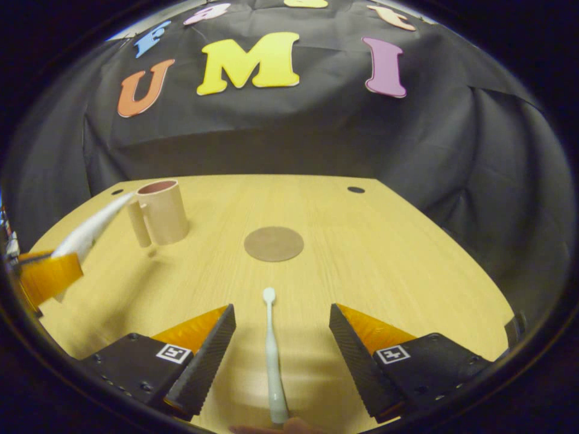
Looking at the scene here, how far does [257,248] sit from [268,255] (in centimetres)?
2.4

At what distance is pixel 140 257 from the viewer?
0.214m

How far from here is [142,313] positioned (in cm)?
13.2

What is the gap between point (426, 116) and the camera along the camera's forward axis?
18.71 inches

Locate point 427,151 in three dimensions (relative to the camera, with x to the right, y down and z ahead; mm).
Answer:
(507, -276, 543)

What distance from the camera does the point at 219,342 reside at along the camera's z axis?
9.2cm

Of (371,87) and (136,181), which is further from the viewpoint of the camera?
(136,181)

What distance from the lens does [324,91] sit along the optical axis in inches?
19.07

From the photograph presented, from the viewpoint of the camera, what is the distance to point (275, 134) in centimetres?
57.7

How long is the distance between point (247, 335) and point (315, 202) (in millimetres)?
343

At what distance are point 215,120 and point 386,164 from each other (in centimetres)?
61.4

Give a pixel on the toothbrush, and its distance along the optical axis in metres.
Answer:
(272, 349), 0.119 metres

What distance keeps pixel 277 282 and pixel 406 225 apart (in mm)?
286

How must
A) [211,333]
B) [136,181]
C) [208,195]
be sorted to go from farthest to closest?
[136,181]
[208,195]
[211,333]

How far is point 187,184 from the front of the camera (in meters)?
0.545

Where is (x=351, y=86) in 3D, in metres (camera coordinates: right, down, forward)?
(0.198, -0.471, 0.462)

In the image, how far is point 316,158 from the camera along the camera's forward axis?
0.618 m

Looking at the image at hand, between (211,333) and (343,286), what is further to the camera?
(343,286)
